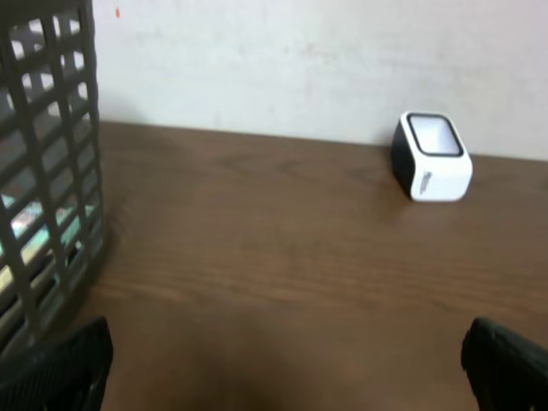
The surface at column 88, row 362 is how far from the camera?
0.089 meters
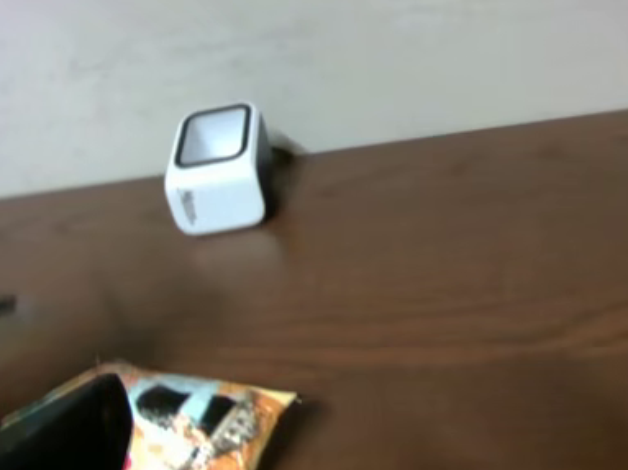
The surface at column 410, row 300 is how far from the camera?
0.365 meters
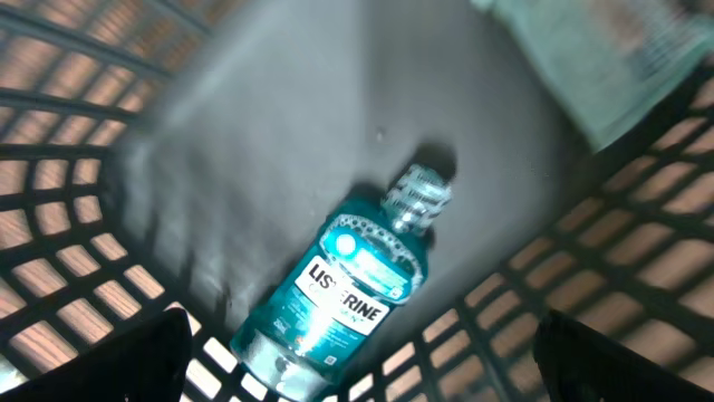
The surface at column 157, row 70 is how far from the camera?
0.213 meters
